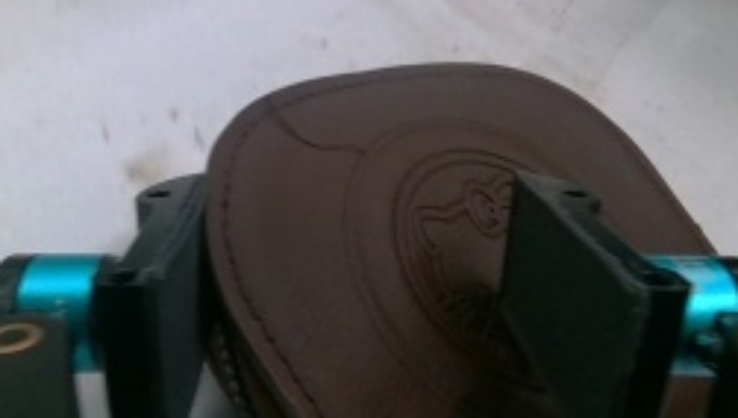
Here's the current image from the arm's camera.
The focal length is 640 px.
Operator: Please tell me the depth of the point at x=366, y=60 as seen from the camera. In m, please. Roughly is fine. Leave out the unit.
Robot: 0.18
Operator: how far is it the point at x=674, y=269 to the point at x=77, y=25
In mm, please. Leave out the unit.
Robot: 142
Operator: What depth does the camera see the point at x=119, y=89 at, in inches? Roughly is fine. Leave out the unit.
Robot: 6
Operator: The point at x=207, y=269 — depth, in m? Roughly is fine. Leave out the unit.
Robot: 0.09
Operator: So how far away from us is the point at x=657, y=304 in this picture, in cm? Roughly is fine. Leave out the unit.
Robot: 7
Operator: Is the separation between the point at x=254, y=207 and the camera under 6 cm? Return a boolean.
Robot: False
